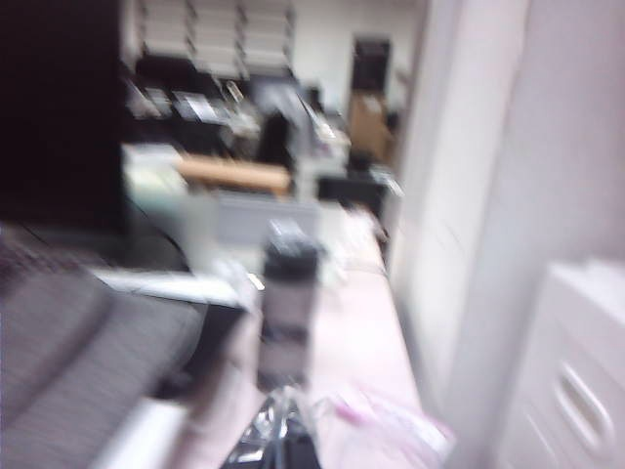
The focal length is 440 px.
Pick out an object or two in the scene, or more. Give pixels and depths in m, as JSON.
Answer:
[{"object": "dark bottle", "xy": [285, 304], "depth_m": 0.496}, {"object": "counter", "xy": [356, 342], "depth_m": 0.659}]

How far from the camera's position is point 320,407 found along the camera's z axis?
51.6cm

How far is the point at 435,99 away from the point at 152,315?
1.834ft

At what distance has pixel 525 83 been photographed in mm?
432

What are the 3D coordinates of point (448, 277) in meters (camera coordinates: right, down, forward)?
(0.169, 0.054, 0.586)

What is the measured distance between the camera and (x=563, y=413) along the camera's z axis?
40.3 centimetres

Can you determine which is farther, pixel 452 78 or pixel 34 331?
pixel 452 78

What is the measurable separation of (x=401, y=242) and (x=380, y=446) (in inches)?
17.55

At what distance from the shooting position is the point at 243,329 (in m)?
0.663

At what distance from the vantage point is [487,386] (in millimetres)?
535

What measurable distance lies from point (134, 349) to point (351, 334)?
1.068 ft

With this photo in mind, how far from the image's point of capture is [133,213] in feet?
2.507

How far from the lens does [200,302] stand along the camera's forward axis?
23.04 inches

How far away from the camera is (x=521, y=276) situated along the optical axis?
49.0cm

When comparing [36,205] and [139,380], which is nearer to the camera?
[139,380]

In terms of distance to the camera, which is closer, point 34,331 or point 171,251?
point 34,331

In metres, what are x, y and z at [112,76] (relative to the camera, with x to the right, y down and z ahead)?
(-0.249, -0.190, 0.534)

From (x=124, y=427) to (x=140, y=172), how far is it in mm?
534
